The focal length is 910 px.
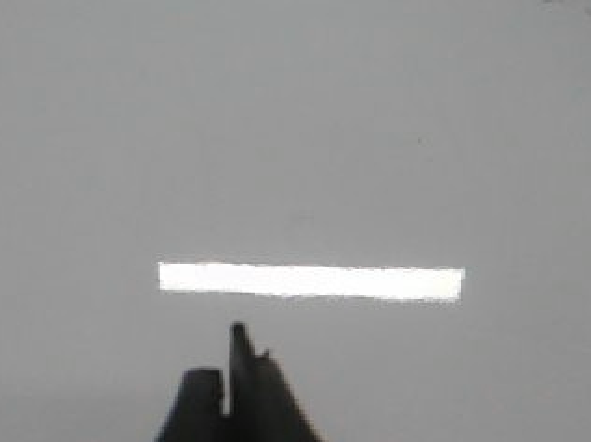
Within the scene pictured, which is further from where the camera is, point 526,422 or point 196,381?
point 526,422

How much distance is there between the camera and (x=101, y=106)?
34.2 cm

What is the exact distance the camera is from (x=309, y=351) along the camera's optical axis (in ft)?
1.106

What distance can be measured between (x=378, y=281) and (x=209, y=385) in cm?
23.0

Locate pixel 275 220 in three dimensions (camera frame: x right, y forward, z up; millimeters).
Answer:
(-7, 341, 0)

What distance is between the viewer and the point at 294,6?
35.2 centimetres

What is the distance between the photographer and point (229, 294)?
1.106ft

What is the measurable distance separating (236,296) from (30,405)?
0.084 metres

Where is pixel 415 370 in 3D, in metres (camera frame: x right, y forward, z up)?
(0.043, 0.339, -0.054)

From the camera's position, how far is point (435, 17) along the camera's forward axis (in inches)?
13.97

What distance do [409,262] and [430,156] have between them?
4.1 cm

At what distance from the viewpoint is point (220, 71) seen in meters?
0.346

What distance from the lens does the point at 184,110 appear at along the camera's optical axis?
344 millimetres

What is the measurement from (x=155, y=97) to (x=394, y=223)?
10.2 centimetres

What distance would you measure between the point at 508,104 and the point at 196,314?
0.141 m

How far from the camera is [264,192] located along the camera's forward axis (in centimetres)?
34.2

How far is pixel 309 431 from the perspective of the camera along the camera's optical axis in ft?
0.317

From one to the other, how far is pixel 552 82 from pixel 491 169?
4.1cm

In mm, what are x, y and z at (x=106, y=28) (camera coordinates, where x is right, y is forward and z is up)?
(-73, 346, 74)

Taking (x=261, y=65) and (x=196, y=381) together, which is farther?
(x=261, y=65)
